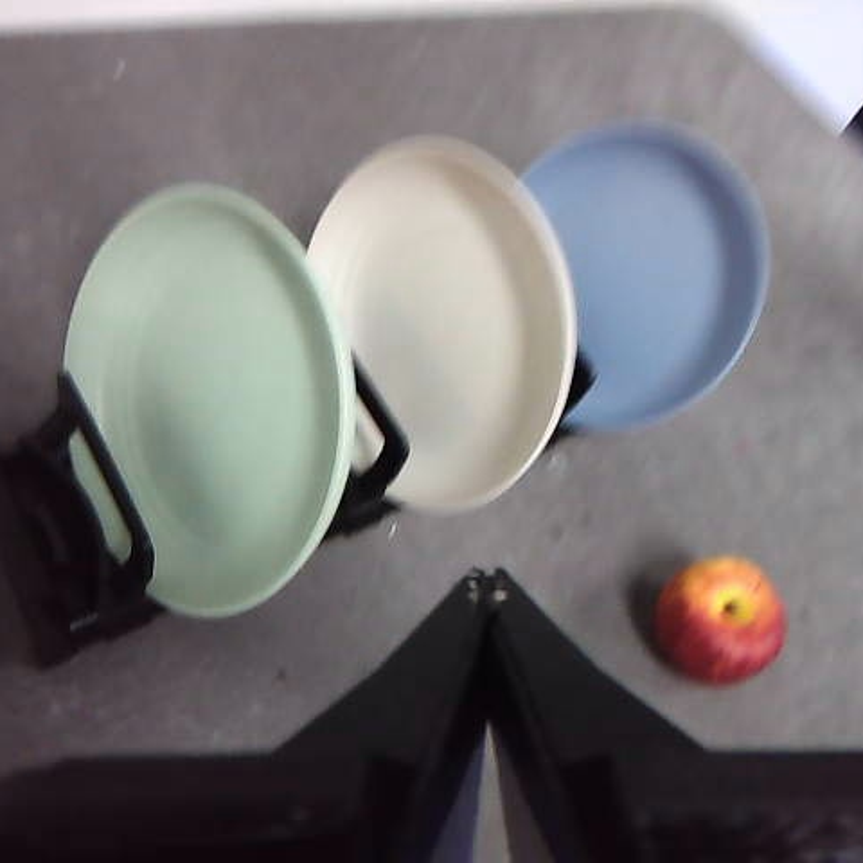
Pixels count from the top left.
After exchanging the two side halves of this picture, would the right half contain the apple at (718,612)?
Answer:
No.
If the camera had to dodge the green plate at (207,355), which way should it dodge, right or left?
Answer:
Right.
